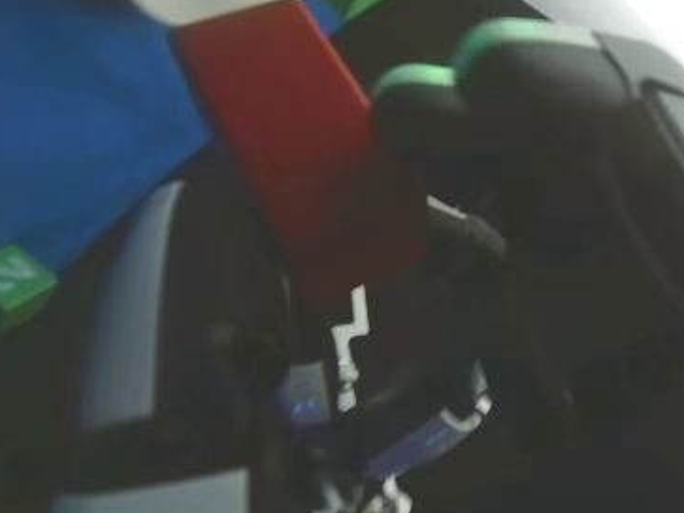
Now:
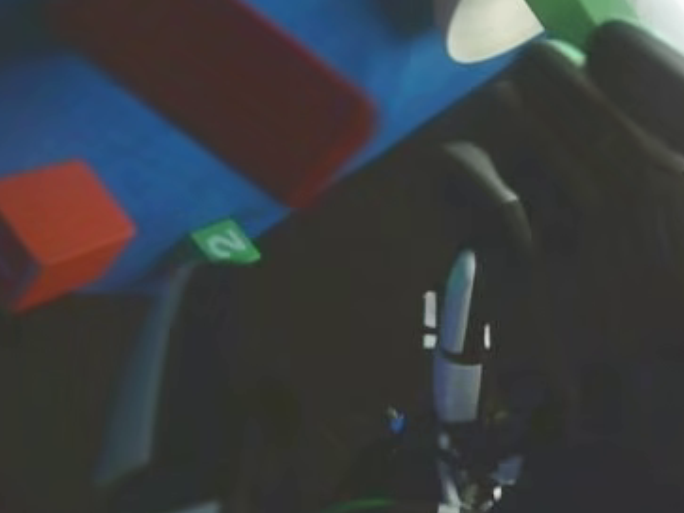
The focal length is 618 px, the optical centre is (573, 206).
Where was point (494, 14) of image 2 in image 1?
out of view
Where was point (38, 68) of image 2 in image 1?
out of view
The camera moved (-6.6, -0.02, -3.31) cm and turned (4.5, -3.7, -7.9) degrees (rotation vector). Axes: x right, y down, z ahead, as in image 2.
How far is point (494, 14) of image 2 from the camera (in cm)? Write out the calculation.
Match in image 1: out of view, so can't triangulate
Estimated depth ≈ 31.5 cm
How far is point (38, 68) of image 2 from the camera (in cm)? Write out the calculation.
Match in image 1: out of view, so can't triangulate
Estimated depth ≈ 14.2 cm
